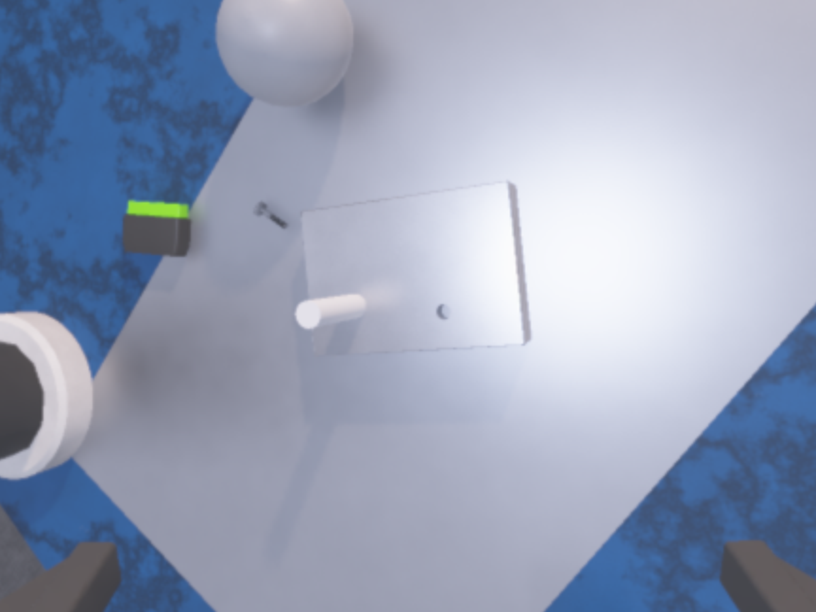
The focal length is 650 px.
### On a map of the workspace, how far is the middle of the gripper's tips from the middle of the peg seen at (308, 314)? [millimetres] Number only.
83

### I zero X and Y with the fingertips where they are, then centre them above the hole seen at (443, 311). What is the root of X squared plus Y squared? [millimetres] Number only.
48

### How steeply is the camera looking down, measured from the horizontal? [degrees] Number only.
70

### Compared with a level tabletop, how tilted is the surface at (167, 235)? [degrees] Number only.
2

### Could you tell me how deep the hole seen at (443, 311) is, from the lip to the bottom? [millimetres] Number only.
8

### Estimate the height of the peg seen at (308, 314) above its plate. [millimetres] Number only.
42

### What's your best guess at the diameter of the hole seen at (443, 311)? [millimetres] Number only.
6

